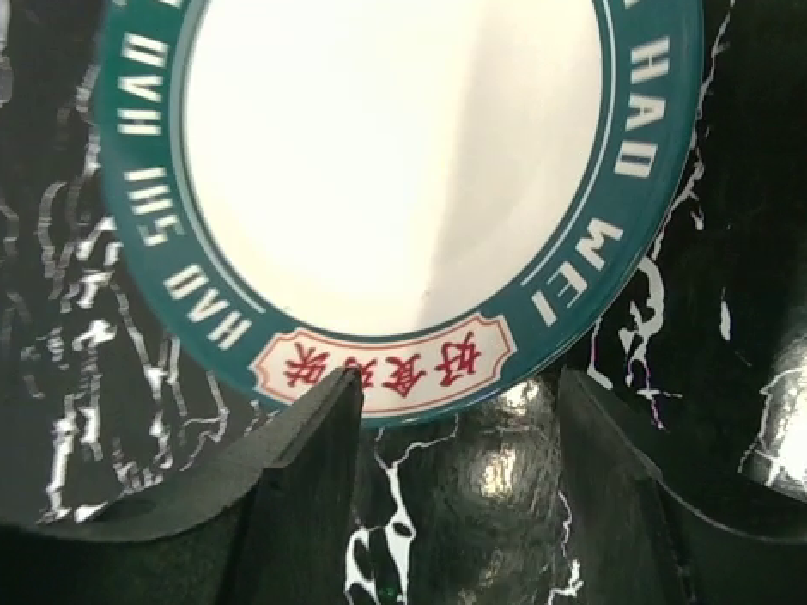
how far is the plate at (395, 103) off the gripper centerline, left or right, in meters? 0.020 m to the left.
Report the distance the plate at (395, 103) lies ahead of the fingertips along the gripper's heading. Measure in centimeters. 10.1 cm.
